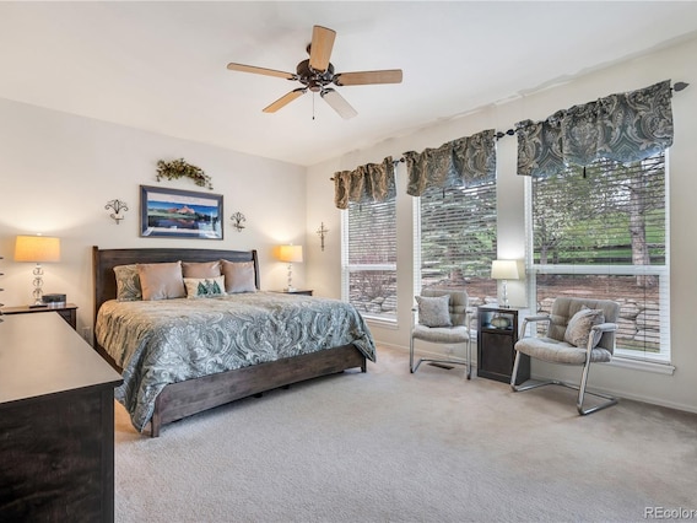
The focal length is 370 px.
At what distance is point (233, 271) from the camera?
190 inches

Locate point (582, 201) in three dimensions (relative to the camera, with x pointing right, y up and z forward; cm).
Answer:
(214, 55, 355)

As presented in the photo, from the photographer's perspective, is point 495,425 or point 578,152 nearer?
point 495,425

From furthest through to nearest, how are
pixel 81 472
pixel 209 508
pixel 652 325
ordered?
pixel 652 325, pixel 209 508, pixel 81 472

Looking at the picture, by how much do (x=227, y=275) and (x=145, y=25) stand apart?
289 cm

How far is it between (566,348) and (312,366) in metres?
2.14

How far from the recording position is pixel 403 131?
4.84 m

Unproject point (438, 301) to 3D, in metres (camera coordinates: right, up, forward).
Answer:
(0.97, -0.43, 4.09)

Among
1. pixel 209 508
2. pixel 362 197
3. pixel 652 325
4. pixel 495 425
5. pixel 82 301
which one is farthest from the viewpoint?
pixel 362 197

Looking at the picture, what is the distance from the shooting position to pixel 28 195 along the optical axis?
3.79 meters

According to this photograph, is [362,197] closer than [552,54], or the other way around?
[552,54]

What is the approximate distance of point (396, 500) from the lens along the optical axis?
1850 mm

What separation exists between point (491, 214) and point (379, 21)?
2364 mm

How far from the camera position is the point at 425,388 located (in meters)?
3.45

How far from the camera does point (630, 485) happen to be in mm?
2010

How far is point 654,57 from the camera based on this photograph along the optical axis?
3.16 meters

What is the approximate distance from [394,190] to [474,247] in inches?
51.9

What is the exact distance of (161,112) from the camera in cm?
401

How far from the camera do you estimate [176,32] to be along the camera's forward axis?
104 inches

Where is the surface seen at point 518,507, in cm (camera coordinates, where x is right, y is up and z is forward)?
(80, -116, 181)

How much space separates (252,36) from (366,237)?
3.22m

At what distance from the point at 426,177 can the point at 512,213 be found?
3.55 feet

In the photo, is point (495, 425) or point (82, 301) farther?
point (82, 301)
